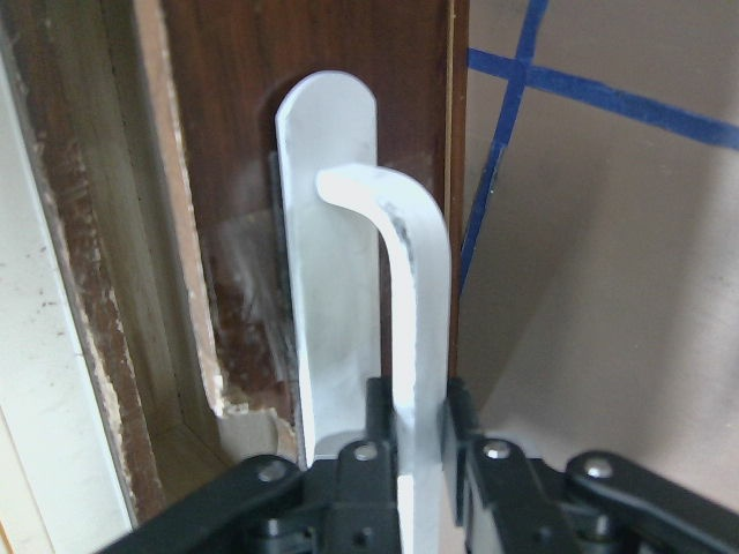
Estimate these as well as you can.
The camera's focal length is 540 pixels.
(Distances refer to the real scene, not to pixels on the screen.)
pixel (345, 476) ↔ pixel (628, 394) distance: 217 mm.
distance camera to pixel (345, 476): 102 mm.
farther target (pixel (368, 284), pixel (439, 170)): Pixel (439, 170).
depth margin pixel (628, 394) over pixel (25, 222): 109 mm.
